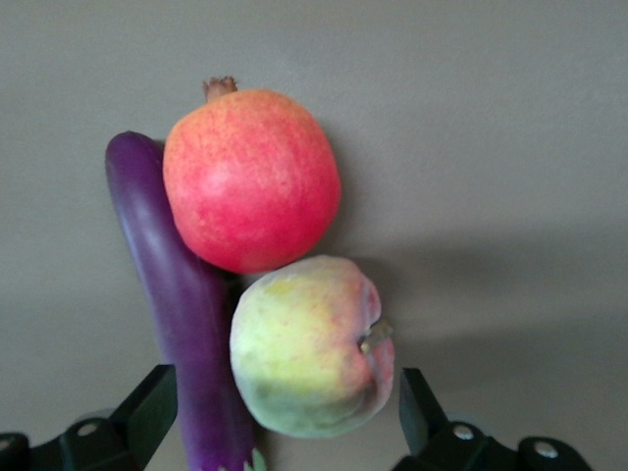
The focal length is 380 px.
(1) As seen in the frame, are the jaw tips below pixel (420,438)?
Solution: No.
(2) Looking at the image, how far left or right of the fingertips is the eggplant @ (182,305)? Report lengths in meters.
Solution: Around 0.051 m to the left.
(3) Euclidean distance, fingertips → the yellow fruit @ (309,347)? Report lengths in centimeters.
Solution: The gap is 2.7 cm.
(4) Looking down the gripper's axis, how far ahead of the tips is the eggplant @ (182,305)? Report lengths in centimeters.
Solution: Roughly 1.6 cm.
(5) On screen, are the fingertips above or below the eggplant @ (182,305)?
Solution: The fingertips appear below the eggplant @ (182,305) in the camera image.
